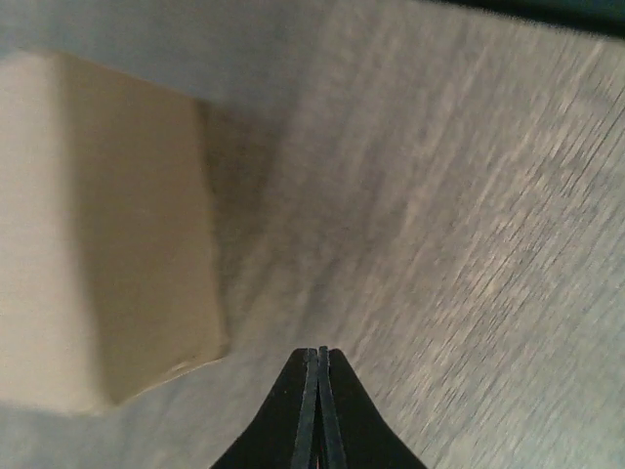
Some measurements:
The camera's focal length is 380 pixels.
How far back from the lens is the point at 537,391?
12 cm.
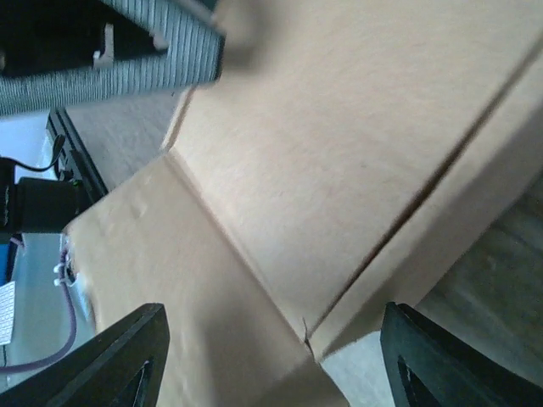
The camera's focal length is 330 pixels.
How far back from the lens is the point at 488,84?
6 cm.
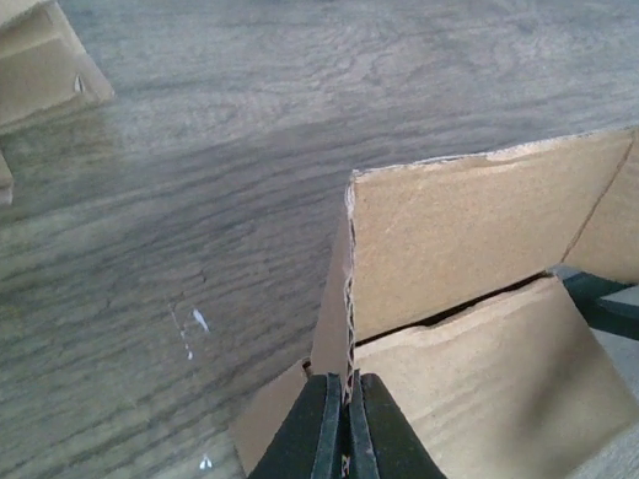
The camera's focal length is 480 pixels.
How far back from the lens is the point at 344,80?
33 cm.
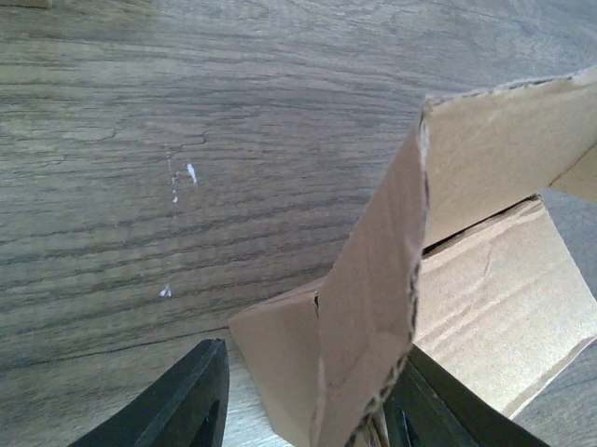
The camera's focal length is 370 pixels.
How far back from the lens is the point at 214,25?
22 cm.
